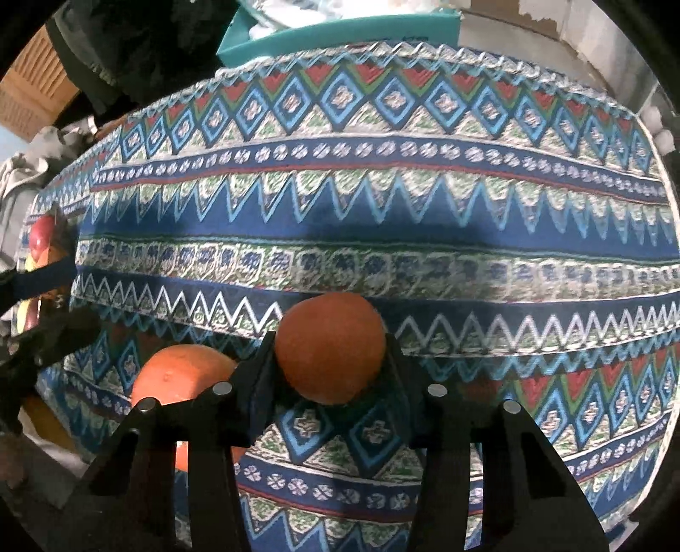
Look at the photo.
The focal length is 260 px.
Not the pixel distance, the real one: how far is pixel (236, 472) from pixel (212, 398) (meters)? Digits only.

0.094

What distance is there between pixel (119, 333) and pixel (338, 364) (meters)? Digits only.

0.181

Is pixel (257, 146) further away from the camera than pixel (236, 472)?

Yes.

In the actual world, pixel (257, 146) is how far from pixel (199, 170) (meters)? Digits only.

0.051

What's the distance from my viewpoint to pixel (212, 398) (meters)? Digits only.

0.072

Where along the depth axis is pixel (119, 333), counting from the camera (meters)? Digits only.

0.155

Is the separation between pixel (338, 364) and the camera under 0.2 metres?

Yes.

